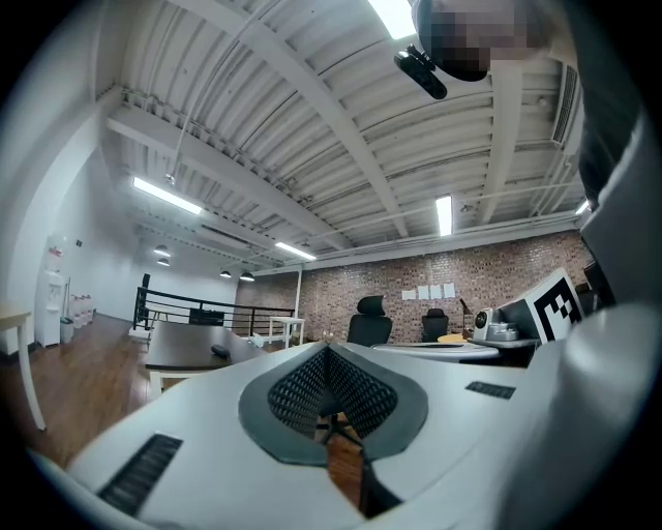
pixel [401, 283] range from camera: 352 centimeters
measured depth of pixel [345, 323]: 407 centimeters
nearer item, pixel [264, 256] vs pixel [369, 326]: pixel [369, 326]
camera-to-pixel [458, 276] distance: 278 centimeters
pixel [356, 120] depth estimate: 136 centimeters
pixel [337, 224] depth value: 364 centimeters
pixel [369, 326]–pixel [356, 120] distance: 211 centimeters
